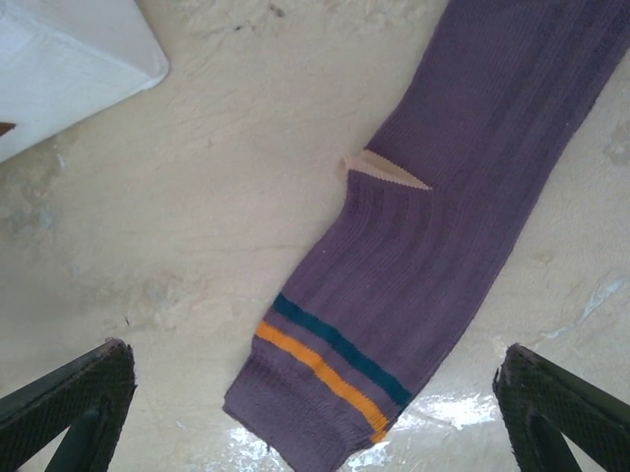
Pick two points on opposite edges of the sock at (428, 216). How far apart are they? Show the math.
True span ≈ 9.5 cm
Edge pixels: (346, 169), (505, 260)
Apparent span = √((505 − 346)² + (260 − 169)²) = 183 px
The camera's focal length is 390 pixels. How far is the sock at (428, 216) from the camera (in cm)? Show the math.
Distance from the camera = focal length × true span ÷ apparent span = 390 × 9.5 ÷ 183 = 20.2 cm
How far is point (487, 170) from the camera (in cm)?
19.7
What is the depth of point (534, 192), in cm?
19.4
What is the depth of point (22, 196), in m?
0.285
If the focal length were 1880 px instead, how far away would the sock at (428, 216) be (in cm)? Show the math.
Distance from the camera = focal length × true span ÷ apparent span = 1880 × 9.5 ÷ 183 = 97.6 cm
